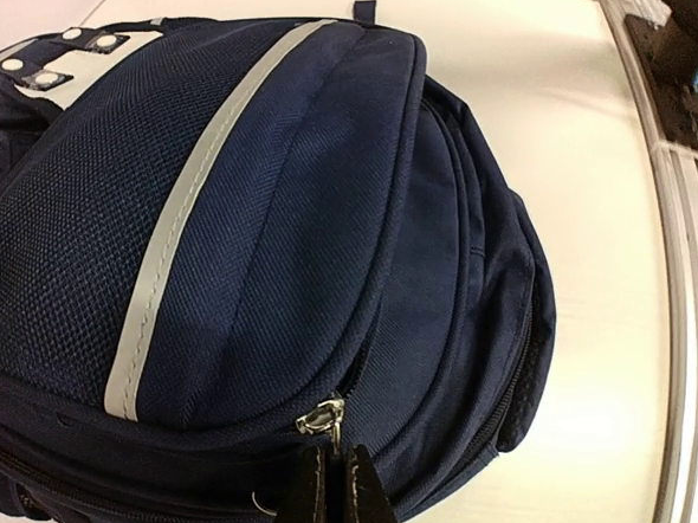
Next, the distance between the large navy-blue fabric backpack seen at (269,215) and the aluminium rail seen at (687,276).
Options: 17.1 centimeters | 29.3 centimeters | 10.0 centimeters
29.3 centimeters

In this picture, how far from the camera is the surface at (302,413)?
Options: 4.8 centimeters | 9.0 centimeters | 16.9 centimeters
9.0 centimeters

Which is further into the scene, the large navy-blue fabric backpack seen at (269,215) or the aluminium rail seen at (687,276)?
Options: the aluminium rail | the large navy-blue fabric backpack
the aluminium rail

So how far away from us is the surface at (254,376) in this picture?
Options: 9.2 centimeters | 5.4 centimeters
9.2 centimeters

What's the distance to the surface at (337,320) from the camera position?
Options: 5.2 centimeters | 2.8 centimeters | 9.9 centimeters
9.9 centimeters

